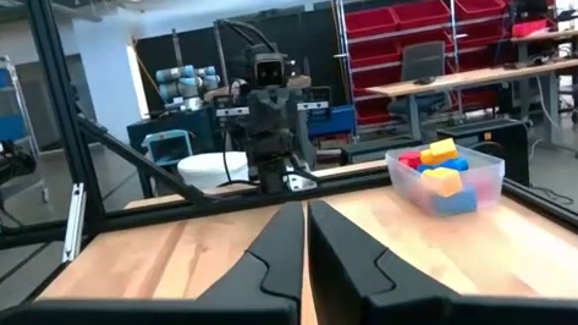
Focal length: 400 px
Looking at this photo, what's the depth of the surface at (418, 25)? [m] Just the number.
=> 4.06
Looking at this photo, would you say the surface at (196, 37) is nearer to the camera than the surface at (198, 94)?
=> No.
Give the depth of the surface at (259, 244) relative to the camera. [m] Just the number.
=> 0.08
